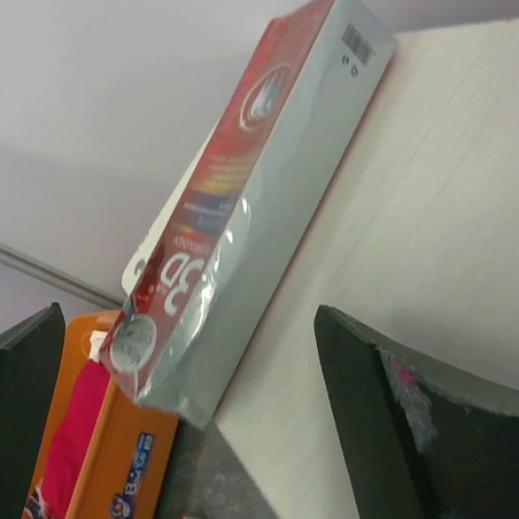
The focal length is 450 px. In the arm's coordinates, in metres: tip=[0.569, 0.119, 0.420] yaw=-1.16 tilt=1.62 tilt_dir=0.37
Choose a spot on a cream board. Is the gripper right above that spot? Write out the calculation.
Cream board: at (435, 237)
Where the gripper would land: (288, 371)
Offset right in the image ≈ 0.069 m
Offset up in the image ≈ 0.021 m
Image right, in the arm's axes = (cos(yaw), sin(yaw)) = (cos(-1.16), sin(-1.16)) = (0.399, -0.917)
Image up, in the arm's axes = (-sin(yaw), cos(yaw)) = (0.917, 0.399)
Move = offset right × image right + offset up × image up = 0.069 × (0.399, -0.917) + 0.021 × (0.917, 0.399) = (0.047, -0.055) m
Target = tip + move = (0.569, 0.119) + (0.047, -0.055) = (0.616, 0.064) m
Length of the move = √(0.047² + (-0.055)²) = 0.072 m
Lined up (within 0.02 m)? 0.072 ≥ 0.02, so no
